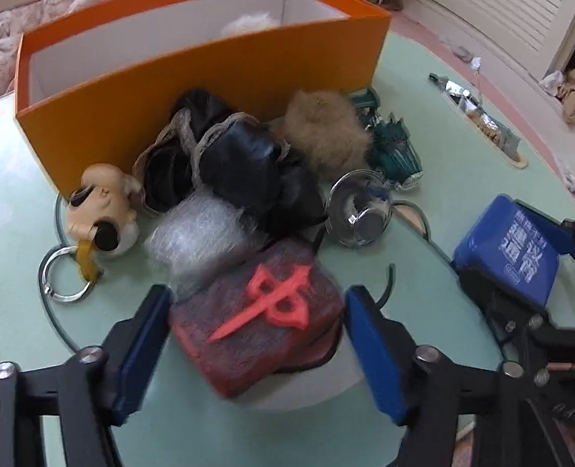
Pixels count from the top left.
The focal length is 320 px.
Question: Taking the dark felt block near (258, 323) as the reference, how far behind it is the metal reflector near (361, 205) in depth? Use centimetres. Roughly is fine. Number only.
Answer: 4

Question: What's the camera's distance to the open orange box near (207, 81)? Use centimetres. Roughly is fine. Number only.
Answer: 14

Question: I need the actual distance from point (184, 168) to the metal reflector near (361, 205), not the on-screen one. Use centimetres. Roughly is fine. Number only.
Answer: 8

Question: Estimate the camera's range to point (516, 170). Use centimetres. Roughly is fine. Number only.
Answer: 20

Question: Determine the additional camera distance of the fur ball near (330, 133) over point (40, 335). Use centimetres. Roughly is fine. Number only.
Answer: 5

